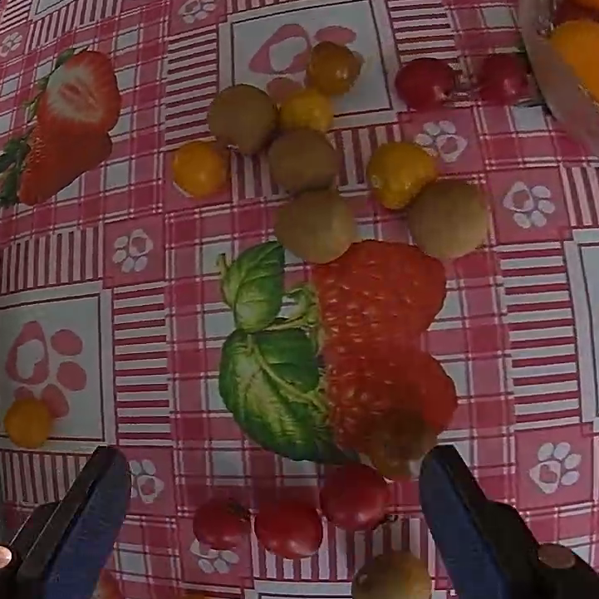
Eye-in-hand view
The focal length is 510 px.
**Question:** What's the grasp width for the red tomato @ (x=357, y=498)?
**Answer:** About 2.3 centimetres.

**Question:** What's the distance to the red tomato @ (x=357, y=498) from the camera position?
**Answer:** About 15.4 centimetres.

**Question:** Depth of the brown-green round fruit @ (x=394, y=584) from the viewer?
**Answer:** About 14.5 centimetres.

